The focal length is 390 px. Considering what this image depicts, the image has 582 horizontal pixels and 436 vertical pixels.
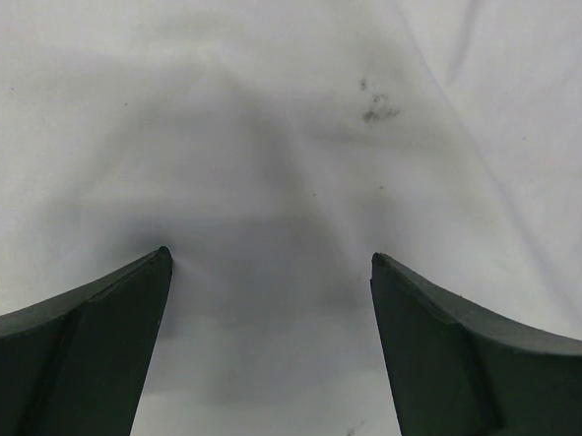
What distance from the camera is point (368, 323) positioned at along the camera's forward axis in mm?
189

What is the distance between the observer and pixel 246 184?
0.520 feet

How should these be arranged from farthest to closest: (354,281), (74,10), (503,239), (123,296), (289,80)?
1. (503,239)
2. (354,281)
3. (289,80)
4. (74,10)
5. (123,296)

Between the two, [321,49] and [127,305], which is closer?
[127,305]

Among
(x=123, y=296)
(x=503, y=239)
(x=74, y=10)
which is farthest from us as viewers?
(x=503, y=239)

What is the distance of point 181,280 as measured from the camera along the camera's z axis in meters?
0.158

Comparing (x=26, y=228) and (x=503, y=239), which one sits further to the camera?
(x=503, y=239)

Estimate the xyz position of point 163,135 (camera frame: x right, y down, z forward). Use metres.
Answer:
(-0.048, -0.032, 0.145)

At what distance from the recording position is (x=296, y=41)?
154 millimetres

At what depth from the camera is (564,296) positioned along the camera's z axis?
0.749 feet

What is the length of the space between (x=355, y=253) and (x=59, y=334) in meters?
0.129

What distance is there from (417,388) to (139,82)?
0.134 metres

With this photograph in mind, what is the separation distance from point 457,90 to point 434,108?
0.049 ft

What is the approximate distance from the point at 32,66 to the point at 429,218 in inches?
6.92

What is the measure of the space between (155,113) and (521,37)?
0.576 feet

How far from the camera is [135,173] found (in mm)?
145

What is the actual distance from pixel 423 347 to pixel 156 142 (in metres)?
0.115

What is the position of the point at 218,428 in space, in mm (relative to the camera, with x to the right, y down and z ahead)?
(-33, 96, 175)

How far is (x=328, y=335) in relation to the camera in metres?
0.183

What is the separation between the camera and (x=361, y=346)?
191mm

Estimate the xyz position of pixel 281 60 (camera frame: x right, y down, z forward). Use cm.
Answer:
(-0.4, -6.3, 15.4)

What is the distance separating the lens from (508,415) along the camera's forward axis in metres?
0.061
